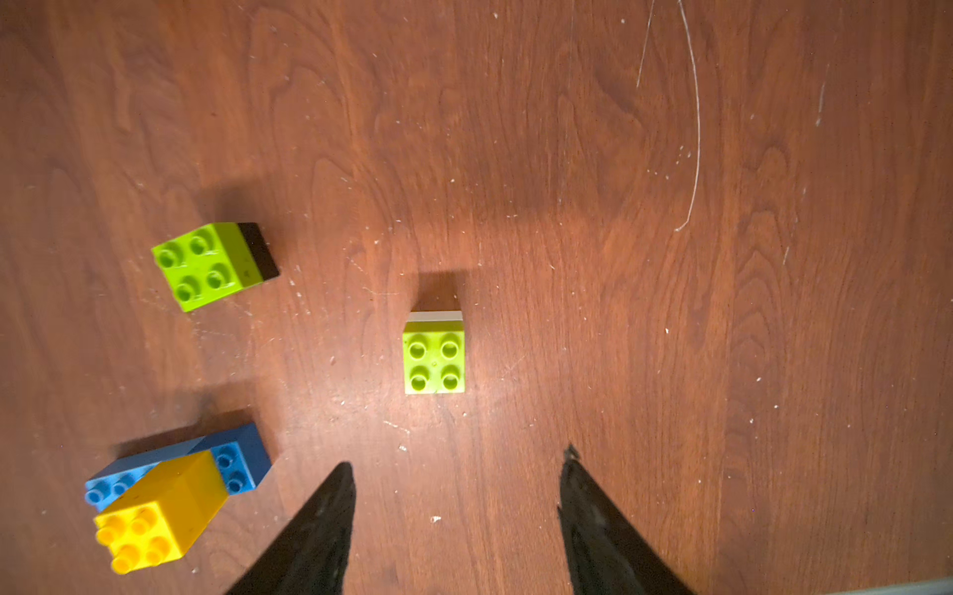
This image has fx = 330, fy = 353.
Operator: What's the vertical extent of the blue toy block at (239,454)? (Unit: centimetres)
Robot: 2.5 cm
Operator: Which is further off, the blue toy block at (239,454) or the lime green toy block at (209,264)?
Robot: The blue toy block
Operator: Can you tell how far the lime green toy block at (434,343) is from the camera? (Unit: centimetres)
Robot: 18.0 cm
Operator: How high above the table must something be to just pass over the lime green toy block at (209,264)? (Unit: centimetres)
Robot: 5.0 cm
